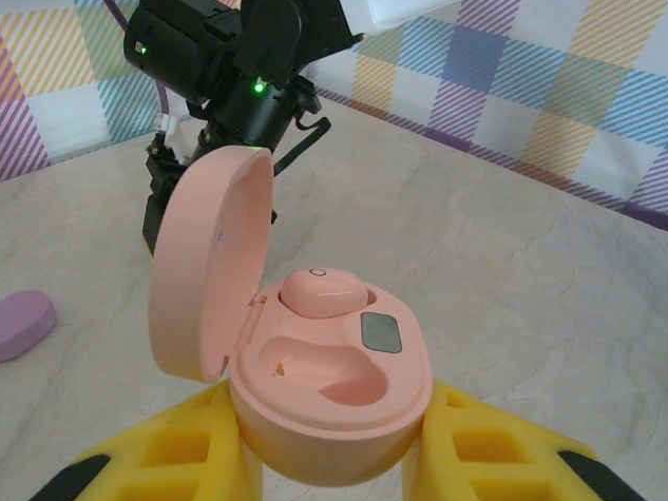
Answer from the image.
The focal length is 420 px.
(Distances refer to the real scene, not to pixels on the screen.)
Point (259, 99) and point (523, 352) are 314 millimeters apart.
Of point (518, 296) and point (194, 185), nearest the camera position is point (194, 185).
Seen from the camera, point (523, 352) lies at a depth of 377 millimeters.
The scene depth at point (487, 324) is 398 millimeters.
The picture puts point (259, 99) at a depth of 297 millimeters.
